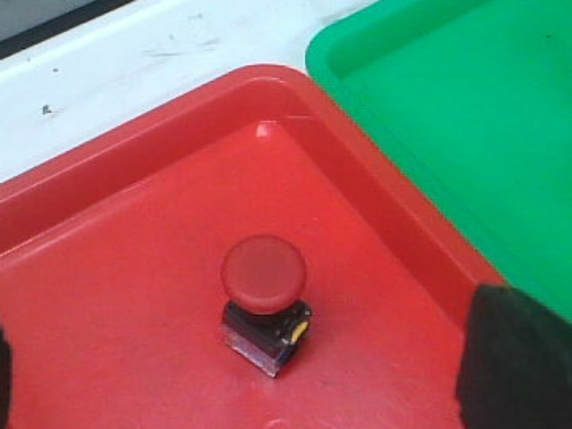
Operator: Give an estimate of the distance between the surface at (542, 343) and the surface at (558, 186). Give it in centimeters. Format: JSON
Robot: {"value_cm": 39.1}
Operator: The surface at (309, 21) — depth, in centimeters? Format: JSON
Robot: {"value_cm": 54.5}
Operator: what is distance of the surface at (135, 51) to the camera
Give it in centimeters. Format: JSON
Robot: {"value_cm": 53.0}
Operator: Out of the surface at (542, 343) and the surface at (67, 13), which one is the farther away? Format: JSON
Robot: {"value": "surface at (67, 13)"}
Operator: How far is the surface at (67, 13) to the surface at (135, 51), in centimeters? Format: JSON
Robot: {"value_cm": 6.4}
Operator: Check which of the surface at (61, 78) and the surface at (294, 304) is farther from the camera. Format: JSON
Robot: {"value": "surface at (61, 78)"}
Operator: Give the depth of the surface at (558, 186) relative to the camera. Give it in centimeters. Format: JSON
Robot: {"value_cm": 46.2}
